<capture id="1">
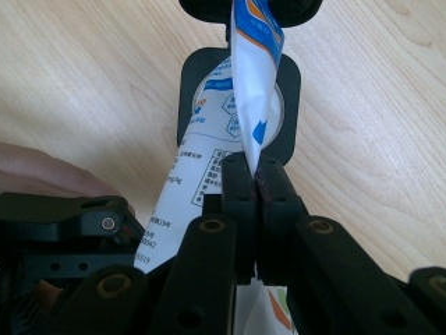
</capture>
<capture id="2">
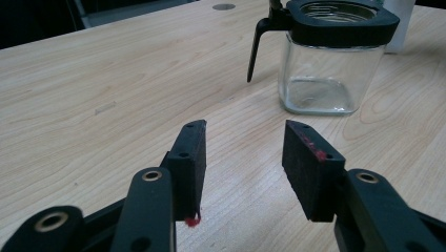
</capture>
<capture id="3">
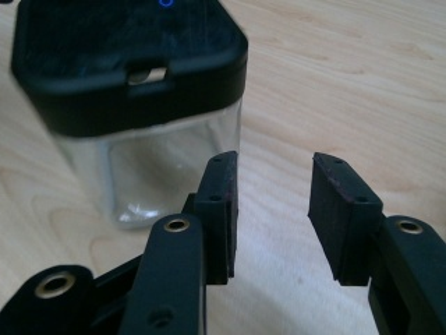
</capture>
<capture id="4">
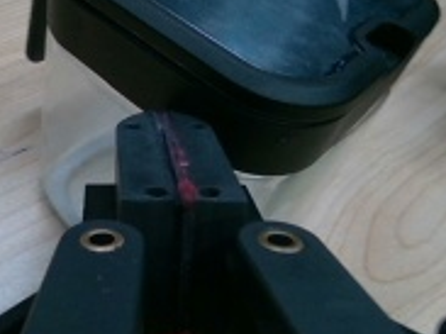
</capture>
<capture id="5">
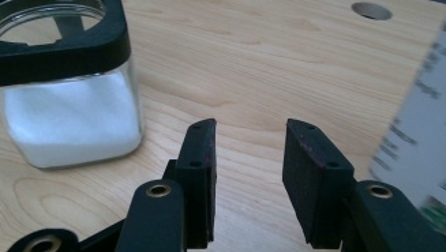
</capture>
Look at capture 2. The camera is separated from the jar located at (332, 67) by 18cm.
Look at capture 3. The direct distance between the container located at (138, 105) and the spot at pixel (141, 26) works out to 3cm.
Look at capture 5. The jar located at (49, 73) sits 13cm from the camera.
